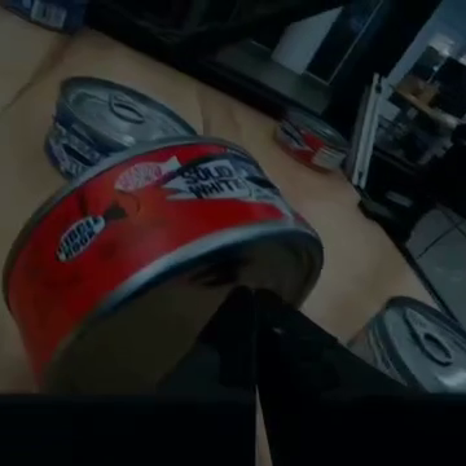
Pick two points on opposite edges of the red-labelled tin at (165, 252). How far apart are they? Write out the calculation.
Real span ≈ 7.4 cm
Endpoints: (22, 335), (276, 189)
Span in the image = √((276 - 22)² + (335 - 189)²) = 293 px
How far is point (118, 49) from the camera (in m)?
0.443
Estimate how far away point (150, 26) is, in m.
0.482
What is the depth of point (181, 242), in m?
0.091
